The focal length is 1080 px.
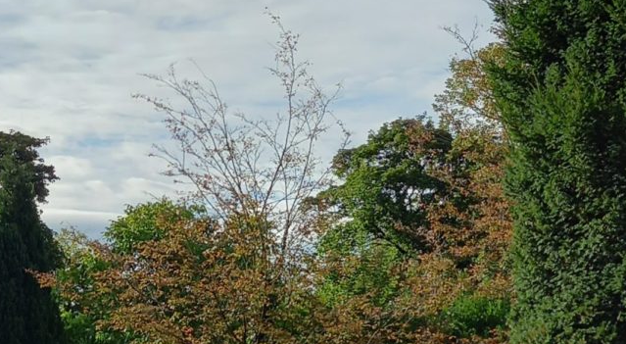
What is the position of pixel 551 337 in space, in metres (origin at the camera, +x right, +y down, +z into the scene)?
(1.85, 1.31, 8.84)

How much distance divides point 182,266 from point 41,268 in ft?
47.3

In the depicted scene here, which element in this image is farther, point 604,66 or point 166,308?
point 166,308

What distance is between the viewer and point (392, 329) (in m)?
18.8

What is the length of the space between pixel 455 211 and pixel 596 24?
9476 mm

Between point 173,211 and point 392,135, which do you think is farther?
point 392,135

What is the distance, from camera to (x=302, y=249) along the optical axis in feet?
56.3

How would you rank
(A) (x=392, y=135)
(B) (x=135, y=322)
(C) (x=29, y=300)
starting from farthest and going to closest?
1. (A) (x=392, y=135)
2. (C) (x=29, y=300)
3. (B) (x=135, y=322)

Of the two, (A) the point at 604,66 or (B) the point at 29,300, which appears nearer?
(A) the point at 604,66

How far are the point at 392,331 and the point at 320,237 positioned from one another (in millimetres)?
1970

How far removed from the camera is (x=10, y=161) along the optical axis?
30397 millimetres

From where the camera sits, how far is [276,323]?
55.2 ft

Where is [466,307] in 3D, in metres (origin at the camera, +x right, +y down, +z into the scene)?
(3.73, 3.34, 27.35)

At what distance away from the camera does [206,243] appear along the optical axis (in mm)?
17474

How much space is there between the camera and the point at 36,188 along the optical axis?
36348 mm

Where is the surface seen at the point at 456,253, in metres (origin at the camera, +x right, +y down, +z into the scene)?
(2.38, 1.38, 18.76)

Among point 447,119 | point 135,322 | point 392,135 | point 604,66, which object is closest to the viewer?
point 604,66

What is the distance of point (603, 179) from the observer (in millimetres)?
8831

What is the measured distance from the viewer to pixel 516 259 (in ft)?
30.8

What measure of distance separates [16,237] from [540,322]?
74.4 ft

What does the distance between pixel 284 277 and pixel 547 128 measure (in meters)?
8.36

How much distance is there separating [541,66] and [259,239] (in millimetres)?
8045

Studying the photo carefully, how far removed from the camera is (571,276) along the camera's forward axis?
8837mm
